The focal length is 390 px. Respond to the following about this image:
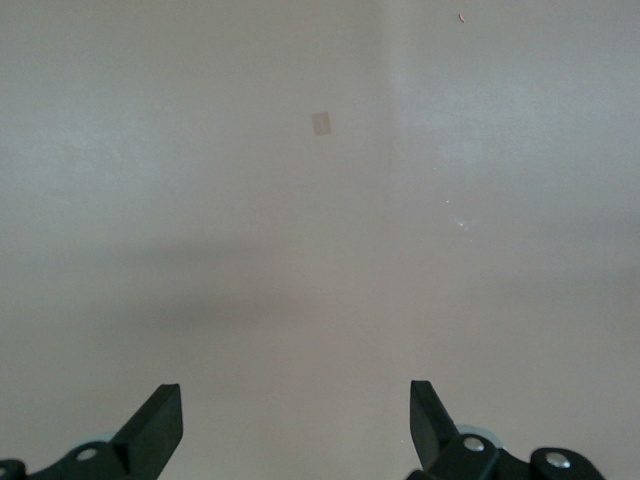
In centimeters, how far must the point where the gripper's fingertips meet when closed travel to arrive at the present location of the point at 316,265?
41.1

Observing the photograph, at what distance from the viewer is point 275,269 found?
0.58m

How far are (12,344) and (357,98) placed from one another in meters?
0.65

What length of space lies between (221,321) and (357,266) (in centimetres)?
22.4

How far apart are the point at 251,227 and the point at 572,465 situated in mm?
507

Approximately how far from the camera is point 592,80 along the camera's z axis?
521 mm

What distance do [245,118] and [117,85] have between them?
0.18m

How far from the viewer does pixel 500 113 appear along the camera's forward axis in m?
0.53

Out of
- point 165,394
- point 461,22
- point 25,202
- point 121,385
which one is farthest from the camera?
point 121,385

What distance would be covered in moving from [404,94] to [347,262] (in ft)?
0.81

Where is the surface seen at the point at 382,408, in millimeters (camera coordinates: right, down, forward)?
(94, 261, 614)

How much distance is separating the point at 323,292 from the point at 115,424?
16.04 inches

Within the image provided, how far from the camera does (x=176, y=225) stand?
56.6 cm

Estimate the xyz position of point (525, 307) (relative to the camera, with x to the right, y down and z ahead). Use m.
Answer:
(0.305, 0.095, 0.580)

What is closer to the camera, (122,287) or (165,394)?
(165,394)

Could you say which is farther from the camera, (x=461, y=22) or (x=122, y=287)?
(x=122, y=287)

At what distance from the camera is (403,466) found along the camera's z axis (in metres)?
0.63

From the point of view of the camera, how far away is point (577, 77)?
1.710 feet

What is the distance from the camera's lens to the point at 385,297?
0.58 metres

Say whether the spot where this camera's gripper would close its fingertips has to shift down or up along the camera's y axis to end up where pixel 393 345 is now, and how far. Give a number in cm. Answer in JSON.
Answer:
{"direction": "down", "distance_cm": 9.3}

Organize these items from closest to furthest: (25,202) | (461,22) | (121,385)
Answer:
(461,22)
(25,202)
(121,385)

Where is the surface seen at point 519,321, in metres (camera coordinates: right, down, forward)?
(0.298, 0.117, 0.584)

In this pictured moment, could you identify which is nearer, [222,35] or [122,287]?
[222,35]

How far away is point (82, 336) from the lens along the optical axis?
1.968 feet

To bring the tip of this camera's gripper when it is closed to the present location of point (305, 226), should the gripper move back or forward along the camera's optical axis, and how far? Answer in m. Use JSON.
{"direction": "forward", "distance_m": 0.399}

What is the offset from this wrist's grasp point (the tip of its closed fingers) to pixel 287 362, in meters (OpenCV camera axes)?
(-0.045, 0.122, 0.438)

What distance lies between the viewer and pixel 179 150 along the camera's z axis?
1.795 feet
